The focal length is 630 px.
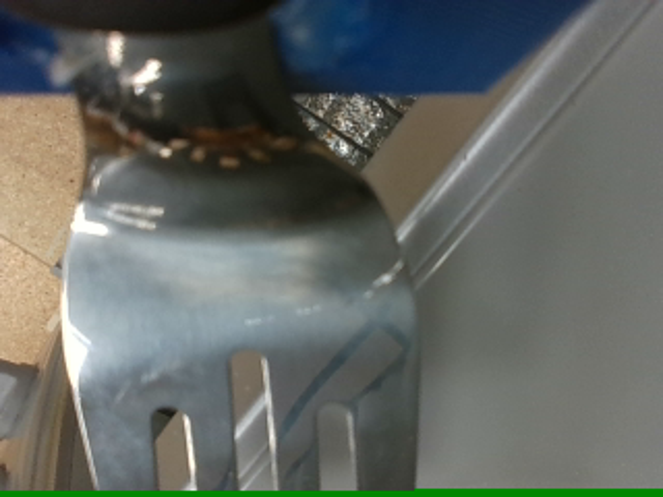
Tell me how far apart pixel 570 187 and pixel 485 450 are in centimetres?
6.8

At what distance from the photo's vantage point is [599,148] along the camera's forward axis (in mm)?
122

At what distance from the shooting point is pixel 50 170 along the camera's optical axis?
0.364m

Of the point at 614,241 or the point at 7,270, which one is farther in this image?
the point at 7,270

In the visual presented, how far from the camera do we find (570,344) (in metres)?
0.142

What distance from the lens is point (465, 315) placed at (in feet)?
0.447

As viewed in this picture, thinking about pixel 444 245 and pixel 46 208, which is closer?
pixel 444 245

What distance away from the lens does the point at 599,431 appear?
0.155 metres

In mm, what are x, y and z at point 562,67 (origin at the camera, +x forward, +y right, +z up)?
(117, 40, 33)

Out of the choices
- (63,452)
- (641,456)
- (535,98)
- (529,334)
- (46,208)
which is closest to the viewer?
(535,98)

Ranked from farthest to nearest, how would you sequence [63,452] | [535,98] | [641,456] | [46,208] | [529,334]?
[46,208], [63,452], [641,456], [529,334], [535,98]

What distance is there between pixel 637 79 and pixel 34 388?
265 mm

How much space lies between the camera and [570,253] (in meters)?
0.131

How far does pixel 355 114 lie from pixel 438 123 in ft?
0.551

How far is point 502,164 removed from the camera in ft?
0.404

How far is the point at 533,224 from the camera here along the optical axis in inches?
5.03

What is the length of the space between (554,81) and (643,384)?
7.6cm

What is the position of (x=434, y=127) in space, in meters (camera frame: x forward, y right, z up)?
(0.132, 0.019, 0.025)

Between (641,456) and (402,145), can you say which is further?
(641,456)

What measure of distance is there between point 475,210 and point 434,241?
0.034 ft

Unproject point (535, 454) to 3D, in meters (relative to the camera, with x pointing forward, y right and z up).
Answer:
(0.156, 0.047, -0.051)

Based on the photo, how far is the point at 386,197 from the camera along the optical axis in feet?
0.444

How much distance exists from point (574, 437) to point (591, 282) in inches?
1.73
